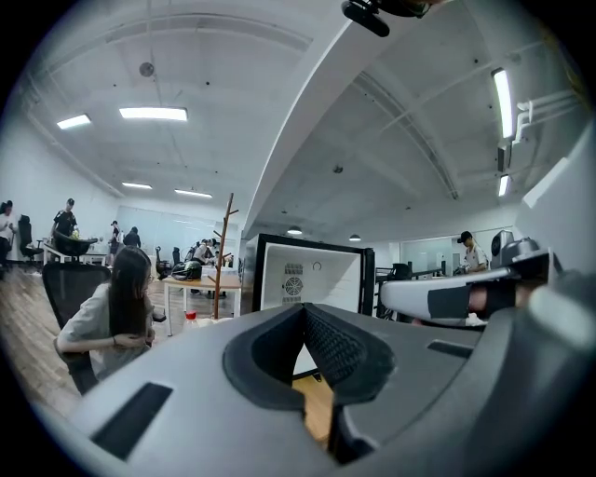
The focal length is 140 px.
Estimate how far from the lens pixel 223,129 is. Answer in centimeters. 217.3 cm.
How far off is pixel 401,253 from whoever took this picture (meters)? 5.302 m.
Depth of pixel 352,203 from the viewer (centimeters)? 446.4 cm.
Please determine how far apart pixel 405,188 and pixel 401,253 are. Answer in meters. 3.237 m.
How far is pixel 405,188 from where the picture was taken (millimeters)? 3320 mm.
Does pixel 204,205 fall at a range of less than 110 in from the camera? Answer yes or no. No.
